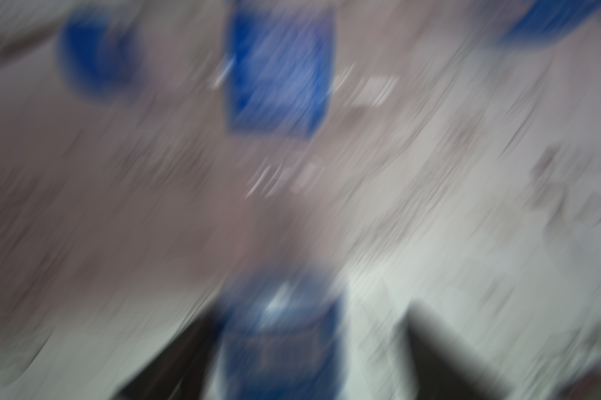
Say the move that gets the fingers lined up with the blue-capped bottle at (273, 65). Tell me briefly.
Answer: 0.6 in left and 3.6 in up.
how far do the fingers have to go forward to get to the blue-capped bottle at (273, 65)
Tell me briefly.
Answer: 1.6 in along the approach axis.
